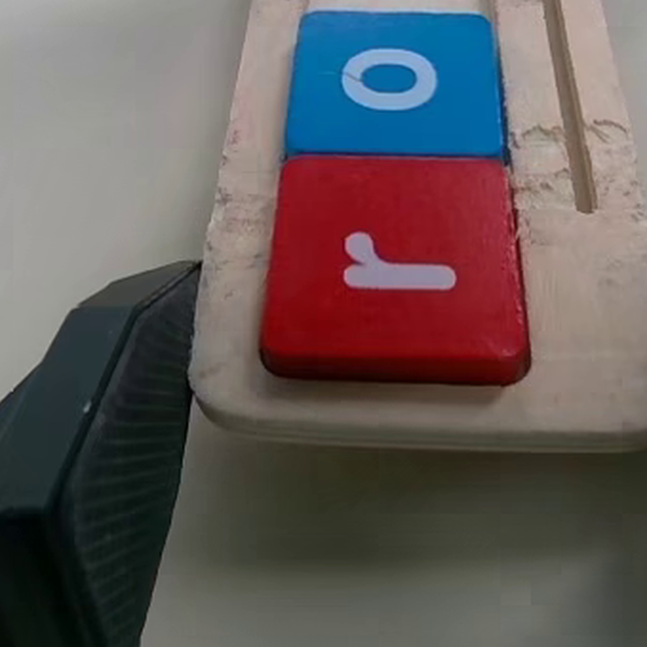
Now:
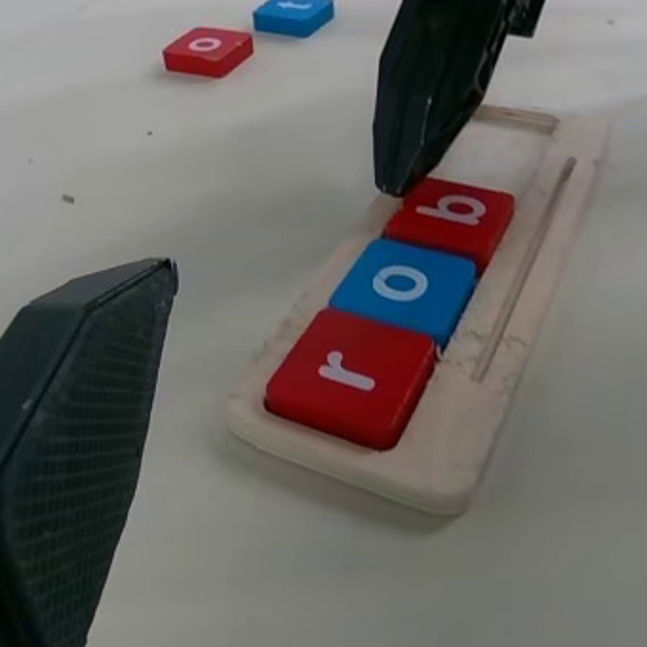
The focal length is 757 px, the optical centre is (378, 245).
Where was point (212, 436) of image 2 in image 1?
hidden
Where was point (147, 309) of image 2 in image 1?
on the gripper
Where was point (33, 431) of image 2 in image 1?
on the gripper
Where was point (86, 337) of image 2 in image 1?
on the gripper
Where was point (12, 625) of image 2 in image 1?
on the gripper
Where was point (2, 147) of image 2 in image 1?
out of view
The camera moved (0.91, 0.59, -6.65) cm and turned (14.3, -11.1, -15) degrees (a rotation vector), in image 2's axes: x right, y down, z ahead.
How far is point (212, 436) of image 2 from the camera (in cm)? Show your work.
Same point in image 1: hidden, so can't triangulate
Depth ≈ 18.8 cm
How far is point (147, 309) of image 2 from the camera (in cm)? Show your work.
Same point in image 1: it moves with the camera, so can't triangulate
Depth ≈ 9.2 cm
